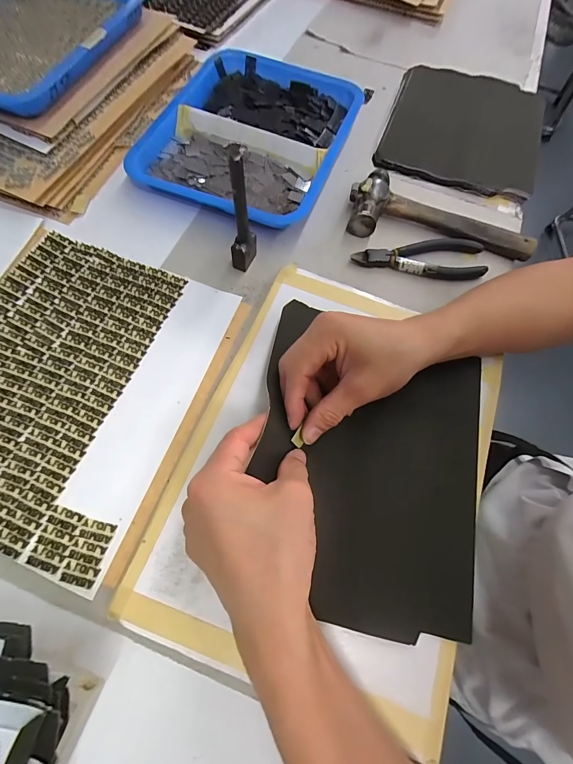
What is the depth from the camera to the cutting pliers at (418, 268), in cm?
38.9
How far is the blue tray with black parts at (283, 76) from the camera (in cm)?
42.7
